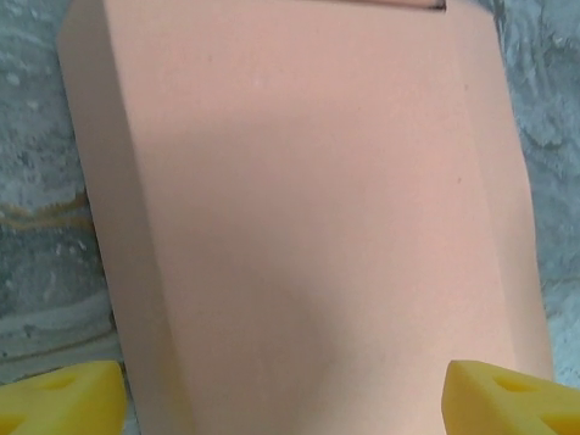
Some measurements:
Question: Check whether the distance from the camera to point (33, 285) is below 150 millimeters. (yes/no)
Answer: Yes.

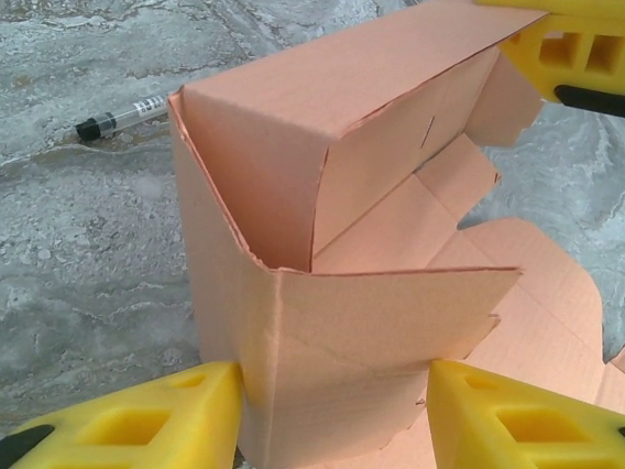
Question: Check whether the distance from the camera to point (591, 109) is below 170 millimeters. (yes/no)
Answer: Yes.

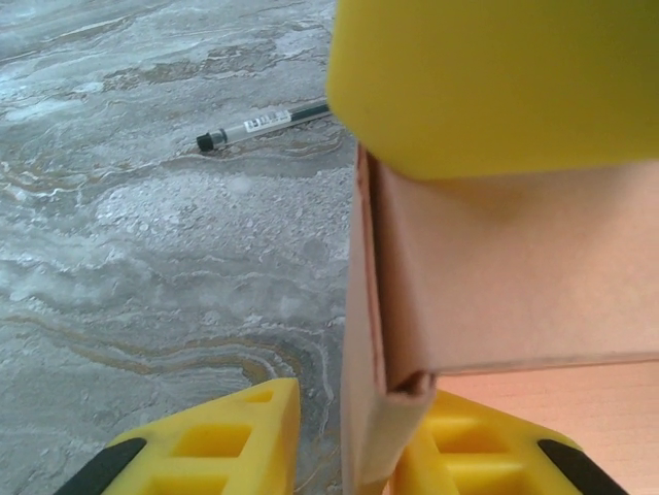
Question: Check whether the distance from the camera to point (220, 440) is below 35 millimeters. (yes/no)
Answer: No.

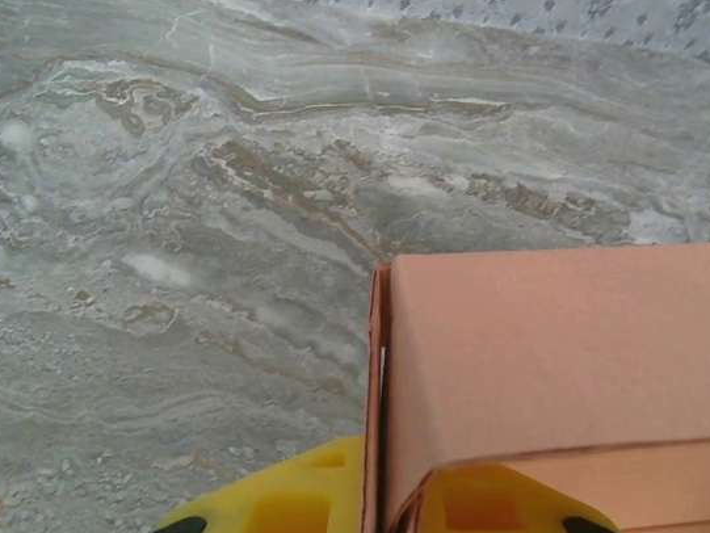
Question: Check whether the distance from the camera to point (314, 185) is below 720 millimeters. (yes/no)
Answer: Yes.

